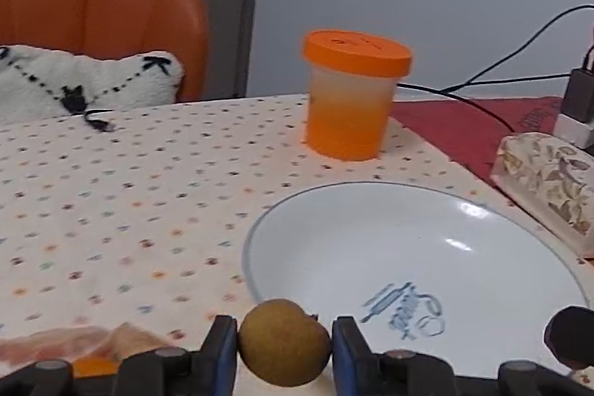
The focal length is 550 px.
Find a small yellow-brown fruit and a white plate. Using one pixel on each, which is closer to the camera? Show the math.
Small yellow-brown fruit: at (283, 344), depth ≈ 14.5 cm
White plate: at (434, 273), depth ≈ 35.3 cm
Depths: 14.5 < 35.3
Closer: small yellow-brown fruit
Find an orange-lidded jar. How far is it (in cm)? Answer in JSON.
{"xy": [357, 71], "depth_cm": 46.0}
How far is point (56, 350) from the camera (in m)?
0.238
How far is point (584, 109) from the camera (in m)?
0.637
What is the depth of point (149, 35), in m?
0.894
